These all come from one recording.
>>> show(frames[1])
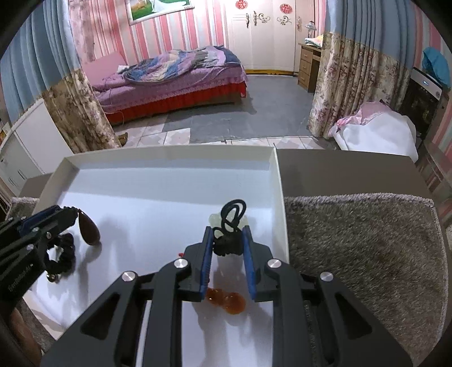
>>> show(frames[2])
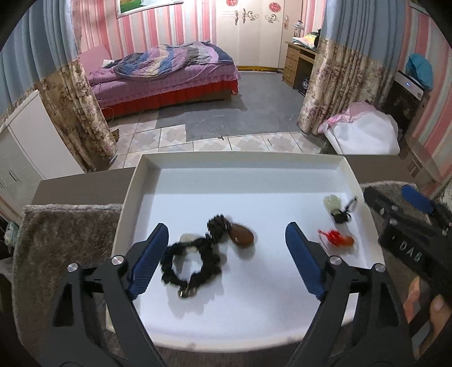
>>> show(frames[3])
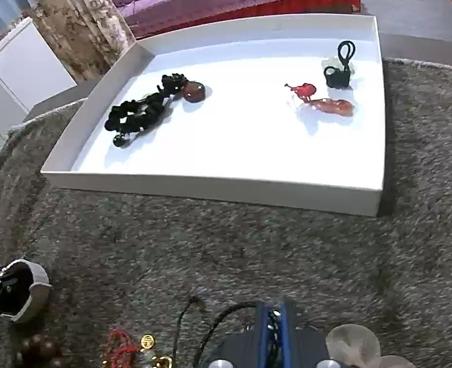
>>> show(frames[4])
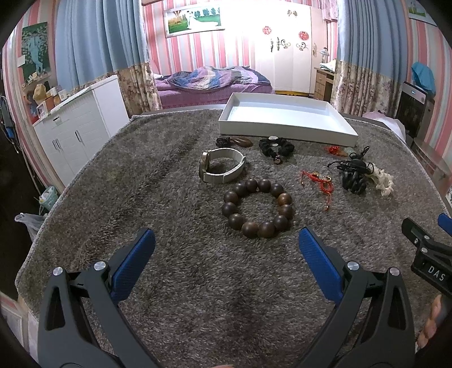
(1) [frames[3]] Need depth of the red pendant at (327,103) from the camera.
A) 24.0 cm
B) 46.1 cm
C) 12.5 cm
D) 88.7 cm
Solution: A)
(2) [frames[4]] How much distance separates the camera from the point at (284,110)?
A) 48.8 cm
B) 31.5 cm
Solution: A)
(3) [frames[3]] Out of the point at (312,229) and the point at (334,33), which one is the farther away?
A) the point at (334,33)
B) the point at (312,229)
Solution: A)
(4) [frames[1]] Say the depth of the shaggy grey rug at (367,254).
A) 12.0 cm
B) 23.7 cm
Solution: A)
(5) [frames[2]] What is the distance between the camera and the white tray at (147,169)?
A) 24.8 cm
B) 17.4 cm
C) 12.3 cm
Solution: A)
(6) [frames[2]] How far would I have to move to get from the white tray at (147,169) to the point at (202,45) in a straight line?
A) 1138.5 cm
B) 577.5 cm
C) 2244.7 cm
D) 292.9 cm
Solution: D)
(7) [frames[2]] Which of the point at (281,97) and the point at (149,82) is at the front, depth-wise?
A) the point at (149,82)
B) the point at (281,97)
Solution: A)
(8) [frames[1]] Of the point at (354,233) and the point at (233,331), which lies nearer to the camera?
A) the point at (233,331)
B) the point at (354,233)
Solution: A)
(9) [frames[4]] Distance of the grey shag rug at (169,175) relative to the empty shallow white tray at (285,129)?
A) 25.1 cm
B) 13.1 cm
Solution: A)
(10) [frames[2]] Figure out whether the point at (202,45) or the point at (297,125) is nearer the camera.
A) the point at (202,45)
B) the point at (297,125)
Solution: B)
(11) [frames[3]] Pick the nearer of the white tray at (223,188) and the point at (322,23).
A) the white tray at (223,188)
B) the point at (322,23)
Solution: A)
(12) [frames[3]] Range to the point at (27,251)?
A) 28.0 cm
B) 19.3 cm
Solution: A)
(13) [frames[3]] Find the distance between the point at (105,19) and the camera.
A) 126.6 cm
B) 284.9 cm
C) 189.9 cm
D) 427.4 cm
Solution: A)
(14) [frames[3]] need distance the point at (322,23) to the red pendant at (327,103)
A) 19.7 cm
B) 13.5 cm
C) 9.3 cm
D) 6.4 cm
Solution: B)
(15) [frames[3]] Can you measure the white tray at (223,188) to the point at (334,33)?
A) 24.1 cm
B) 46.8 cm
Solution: A)
